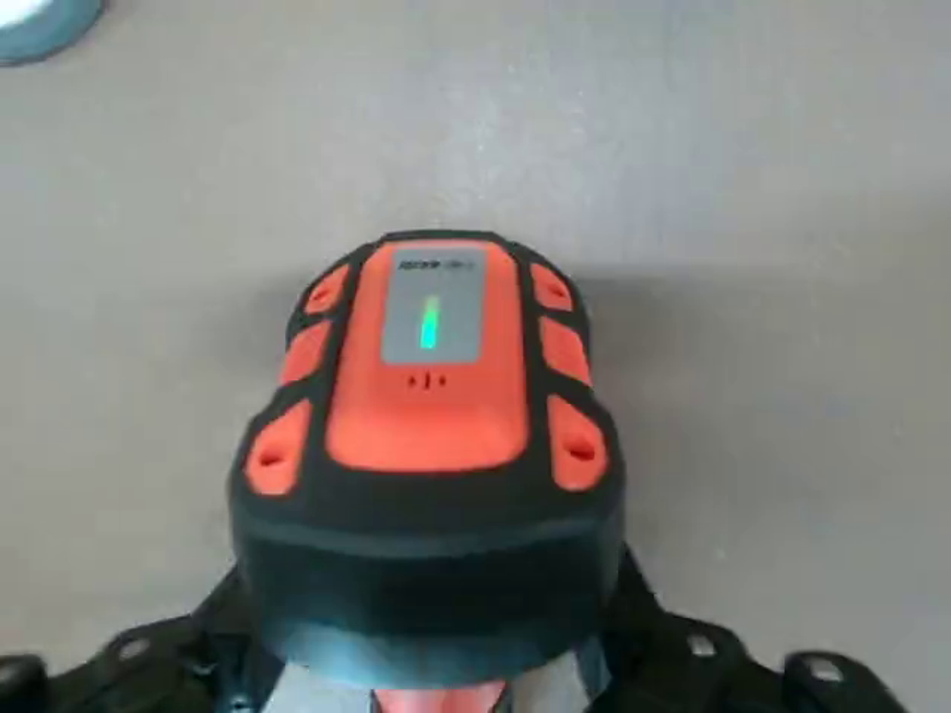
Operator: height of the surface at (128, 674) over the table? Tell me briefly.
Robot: The surface at (128, 674) is 9.6 centimeters above the table.
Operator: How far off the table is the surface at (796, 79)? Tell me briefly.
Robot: Relative to the table, the height of the surface at (796, 79) is 0.0 centimeters.
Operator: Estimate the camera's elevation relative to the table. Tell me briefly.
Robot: The lens's height over the table is 17.0 centimeters.
